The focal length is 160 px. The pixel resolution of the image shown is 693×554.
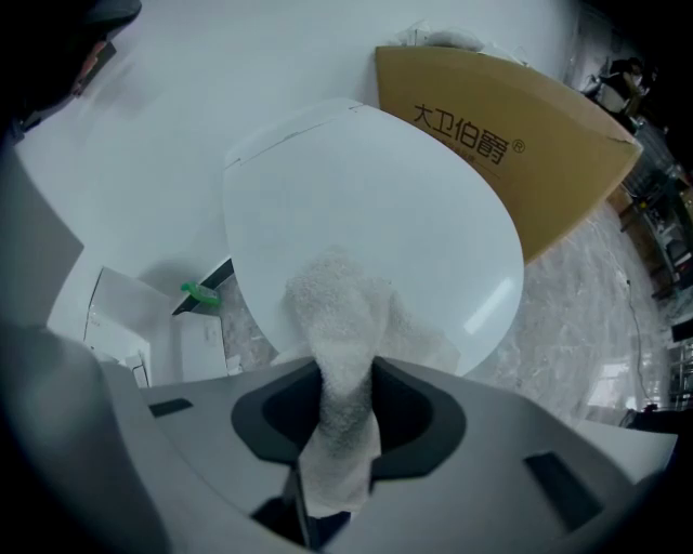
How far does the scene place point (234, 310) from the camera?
74.0 cm

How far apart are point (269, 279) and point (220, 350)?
32.25 inches

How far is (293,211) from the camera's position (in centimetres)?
20.7

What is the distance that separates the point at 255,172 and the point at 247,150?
14.0 cm

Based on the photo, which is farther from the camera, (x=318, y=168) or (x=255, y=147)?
(x=255, y=147)

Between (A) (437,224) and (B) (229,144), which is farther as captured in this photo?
(B) (229,144)

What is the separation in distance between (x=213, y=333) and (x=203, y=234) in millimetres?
489

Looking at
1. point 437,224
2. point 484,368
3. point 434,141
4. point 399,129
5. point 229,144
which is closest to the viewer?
point 437,224

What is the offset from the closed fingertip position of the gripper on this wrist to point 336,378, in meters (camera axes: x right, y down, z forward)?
(-0.001, 0.010, -0.015)

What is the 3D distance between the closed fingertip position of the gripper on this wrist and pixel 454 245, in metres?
0.157

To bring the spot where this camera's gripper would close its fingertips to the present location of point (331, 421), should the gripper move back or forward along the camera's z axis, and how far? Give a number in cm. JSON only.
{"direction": "back", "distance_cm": 1.9}

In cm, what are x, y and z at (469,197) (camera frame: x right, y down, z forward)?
(15.3, -10.2, 16.9)

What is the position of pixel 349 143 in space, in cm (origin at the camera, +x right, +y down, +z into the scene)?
(0.0, -23.8, 24.3)

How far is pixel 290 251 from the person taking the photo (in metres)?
0.185

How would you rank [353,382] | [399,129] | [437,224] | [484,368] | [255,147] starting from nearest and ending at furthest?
1. [353,382]
2. [437,224]
3. [399,129]
4. [255,147]
5. [484,368]

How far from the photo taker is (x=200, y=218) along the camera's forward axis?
513 mm

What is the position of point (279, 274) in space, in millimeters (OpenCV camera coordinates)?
(-78, -3, 177)

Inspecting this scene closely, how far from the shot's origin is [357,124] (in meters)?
0.266

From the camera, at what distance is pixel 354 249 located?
0.569 feet

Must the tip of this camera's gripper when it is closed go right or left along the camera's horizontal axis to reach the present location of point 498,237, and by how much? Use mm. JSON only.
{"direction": "right", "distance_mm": 180}

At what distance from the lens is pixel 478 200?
165mm

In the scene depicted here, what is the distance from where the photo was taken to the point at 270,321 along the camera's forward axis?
0.158 m

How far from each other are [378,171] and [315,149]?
0.457 ft

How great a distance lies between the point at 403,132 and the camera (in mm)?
234

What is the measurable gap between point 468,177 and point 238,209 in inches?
13.97

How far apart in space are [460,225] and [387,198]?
0.306 feet
